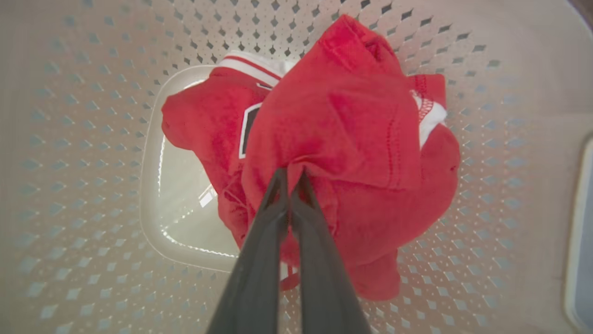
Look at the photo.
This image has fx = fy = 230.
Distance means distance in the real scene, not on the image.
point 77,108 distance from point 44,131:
0.023 meters
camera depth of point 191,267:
0.212 meters
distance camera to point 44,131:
0.122 meters
